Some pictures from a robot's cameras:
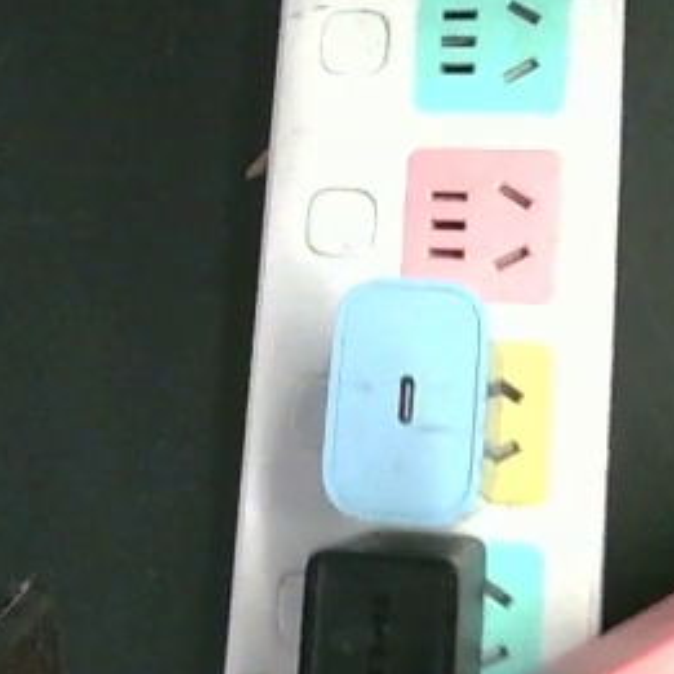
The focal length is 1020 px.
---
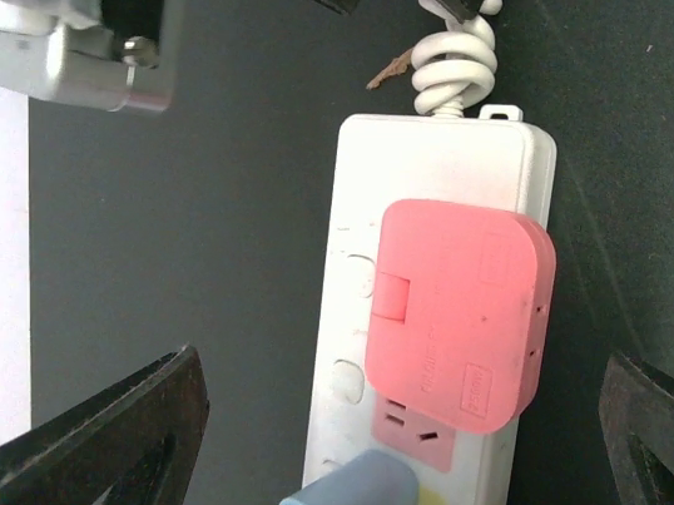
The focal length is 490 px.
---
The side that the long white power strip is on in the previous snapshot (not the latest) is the right.
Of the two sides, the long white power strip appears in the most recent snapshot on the right.
